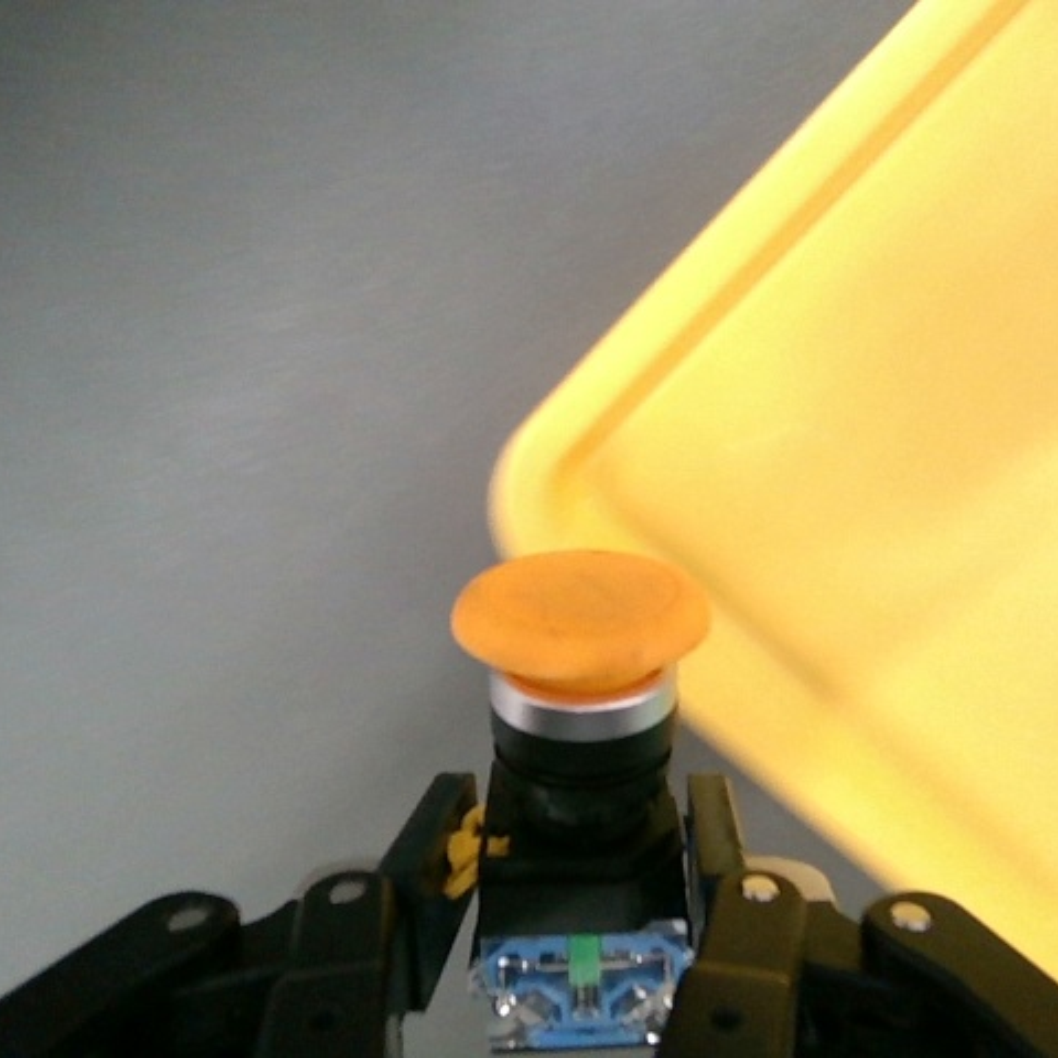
Is the yellow tray located at 955,408 more or less of a hazard to an arm working on the right side of the view than to one on the left? Answer: more
To put the yellow tray located at 955,408 at the image centre by turning the camera, should the camera turn left or right? Answer: right
